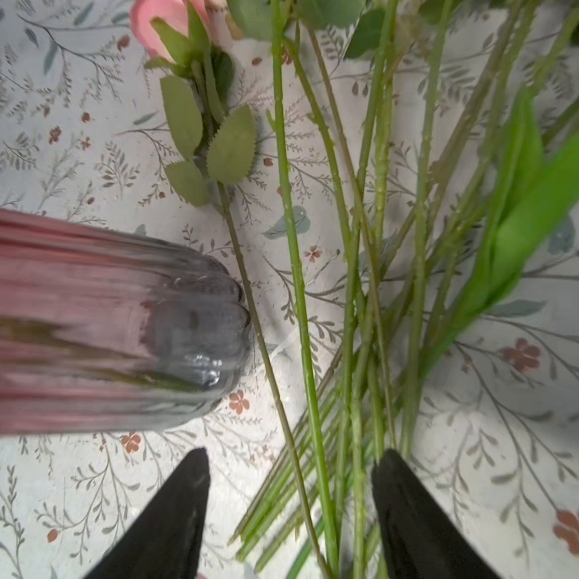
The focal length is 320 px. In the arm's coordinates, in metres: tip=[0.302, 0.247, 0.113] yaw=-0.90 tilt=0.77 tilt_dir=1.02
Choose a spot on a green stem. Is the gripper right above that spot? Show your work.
Green stem: at (330, 547)
Where the gripper would land: (340, 420)
Offset right in the image ≈ -0.008 m
Offset up in the image ≈ -0.059 m
Image right, in the arm's axes = (cos(yaw), sin(yaw)) = (cos(-0.90), sin(-0.90)) = (0.622, -0.783)
Image up, in the arm's axes = (-sin(yaw), cos(yaw)) = (0.783, 0.622)
Move = offset right · image right + offset up · image up = -0.008 · (0.622, -0.783) + (-0.059) · (0.783, 0.622) = (-0.051, -0.030) m
Goal = tip + move = (0.302, 0.247) + (-0.051, -0.030) = (0.251, 0.217) m
Distance to move = √((-0.051)² + (-0.030)²) = 0.059 m
Lined up (within 0.02 m)? 0.059 ≥ 0.02, so no
